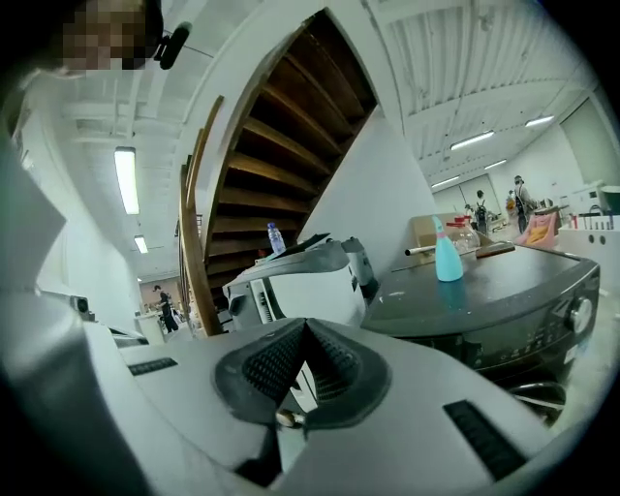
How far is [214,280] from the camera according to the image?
4.978 ft

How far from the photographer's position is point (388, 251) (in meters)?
1.52

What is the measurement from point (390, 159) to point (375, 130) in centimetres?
42.9

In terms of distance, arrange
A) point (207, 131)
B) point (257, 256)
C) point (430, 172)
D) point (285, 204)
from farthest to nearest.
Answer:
point (430, 172) → point (257, 256) → point (285, 204) → point (207, 131)

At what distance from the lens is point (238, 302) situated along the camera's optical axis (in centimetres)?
65.6

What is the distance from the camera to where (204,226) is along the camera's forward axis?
3.588 feet

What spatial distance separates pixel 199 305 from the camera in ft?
3.49

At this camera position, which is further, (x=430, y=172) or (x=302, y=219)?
(x=430, y=172)

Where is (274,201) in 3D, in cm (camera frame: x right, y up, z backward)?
(-36.9, 46.8, -147.1)

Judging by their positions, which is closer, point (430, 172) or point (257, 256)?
point (257, 256)

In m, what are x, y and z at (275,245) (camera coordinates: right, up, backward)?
(-0.202, 0.000, -0.848)

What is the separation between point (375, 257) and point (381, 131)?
1525 mm

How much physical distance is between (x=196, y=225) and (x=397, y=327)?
65.73 inches

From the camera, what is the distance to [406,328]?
9.36 inches

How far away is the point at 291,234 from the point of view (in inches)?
82.64

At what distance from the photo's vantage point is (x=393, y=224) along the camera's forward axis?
147.4cm

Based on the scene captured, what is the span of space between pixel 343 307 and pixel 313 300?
127mm

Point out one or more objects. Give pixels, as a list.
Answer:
- knob [581, 315]
- dark washing machine [484, 291]
